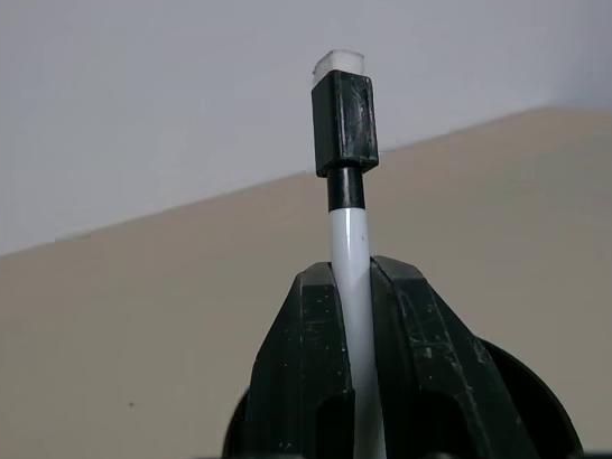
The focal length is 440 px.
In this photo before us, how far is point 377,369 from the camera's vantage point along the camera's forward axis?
8.4 centimetres

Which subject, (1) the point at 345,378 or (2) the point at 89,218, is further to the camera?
(2) the point at 89,218

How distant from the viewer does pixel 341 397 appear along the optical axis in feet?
0.197

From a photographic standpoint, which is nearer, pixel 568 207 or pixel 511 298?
pixel 511 298

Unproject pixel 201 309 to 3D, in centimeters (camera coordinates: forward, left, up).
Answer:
(37.1, 8.8, -6.8)

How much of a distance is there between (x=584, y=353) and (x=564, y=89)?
74.7 cm

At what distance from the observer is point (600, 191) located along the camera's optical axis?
47.2 cm

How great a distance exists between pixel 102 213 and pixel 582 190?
590mm

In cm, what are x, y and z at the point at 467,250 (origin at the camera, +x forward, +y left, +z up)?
(40.1, -14.7, -1.9)

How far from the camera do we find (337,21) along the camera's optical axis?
623 millimetres

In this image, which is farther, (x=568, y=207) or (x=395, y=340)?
(x=568, y=207)

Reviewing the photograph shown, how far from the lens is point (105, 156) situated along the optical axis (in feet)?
1.875

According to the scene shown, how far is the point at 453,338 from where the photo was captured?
67 millimetres

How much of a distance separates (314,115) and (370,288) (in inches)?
1.76

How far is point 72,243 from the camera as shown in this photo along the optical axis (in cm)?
52.7

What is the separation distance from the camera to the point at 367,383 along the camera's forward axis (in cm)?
8.3

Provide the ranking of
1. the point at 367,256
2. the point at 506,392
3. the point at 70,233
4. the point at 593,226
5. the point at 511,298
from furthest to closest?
the point at 70,233 > the point at 593,226 > the point at 511,298 > the point at 367,256 > the point at 506,392

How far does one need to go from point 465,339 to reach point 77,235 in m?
0.571

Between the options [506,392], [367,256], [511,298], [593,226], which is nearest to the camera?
[506,392]

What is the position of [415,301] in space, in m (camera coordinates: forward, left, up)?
(0.074, -0.018, -0.012)

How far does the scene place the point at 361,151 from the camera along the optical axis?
100 millimetres
